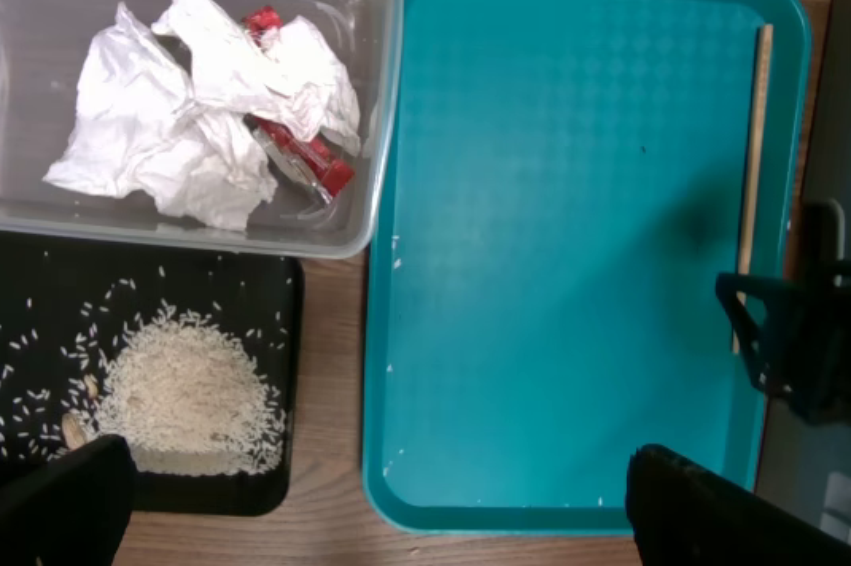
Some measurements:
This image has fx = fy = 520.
Centering the tool tip on the teal tray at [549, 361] calls for a sideways translation of 125mm right.
The gripper's remaining advance to be level with the teal tray is 254mm.
